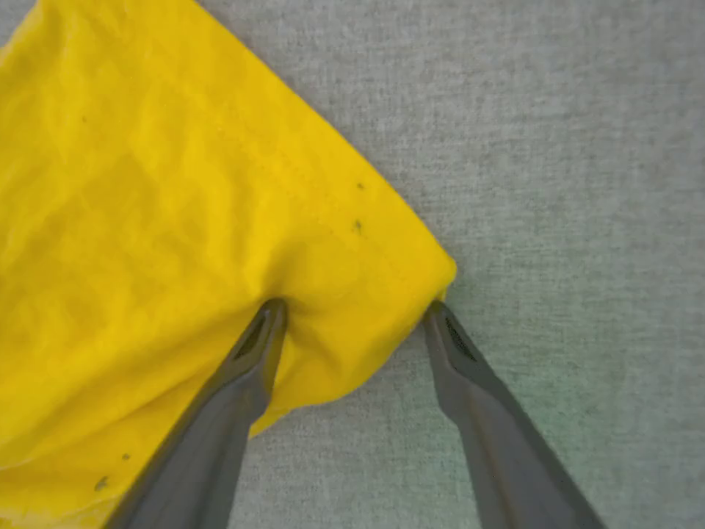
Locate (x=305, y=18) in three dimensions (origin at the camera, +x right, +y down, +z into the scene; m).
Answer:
(-0.011, -0.059, 0.086)

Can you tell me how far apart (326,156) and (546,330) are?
0.220 ft

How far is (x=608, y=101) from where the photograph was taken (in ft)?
0.260

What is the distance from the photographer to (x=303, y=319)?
9.2cm

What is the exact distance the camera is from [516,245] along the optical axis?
8.5 centimetres

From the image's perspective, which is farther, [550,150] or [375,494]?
[375,494]

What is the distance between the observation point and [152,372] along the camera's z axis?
0.310 feet

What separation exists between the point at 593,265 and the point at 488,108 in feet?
0.143

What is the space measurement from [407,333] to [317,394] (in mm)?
29

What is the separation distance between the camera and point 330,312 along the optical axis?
90 millimetres

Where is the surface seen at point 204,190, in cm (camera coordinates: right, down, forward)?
(-3.6, -1.8, 8.8)

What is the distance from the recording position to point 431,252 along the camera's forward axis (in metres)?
0.086

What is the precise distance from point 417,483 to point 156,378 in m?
0.076

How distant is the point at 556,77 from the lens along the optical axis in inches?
3.16

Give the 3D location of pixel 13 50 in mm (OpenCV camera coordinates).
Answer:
(-83, -53, 85)

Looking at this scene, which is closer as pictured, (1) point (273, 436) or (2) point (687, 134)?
(2) point (687, 134)

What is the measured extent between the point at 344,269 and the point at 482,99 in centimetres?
5.1

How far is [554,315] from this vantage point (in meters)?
0.085

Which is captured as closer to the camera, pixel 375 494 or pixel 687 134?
pixel 687 134

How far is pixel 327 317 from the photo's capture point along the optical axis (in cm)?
9.0

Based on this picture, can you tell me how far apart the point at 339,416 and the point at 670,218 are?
9.5 cm
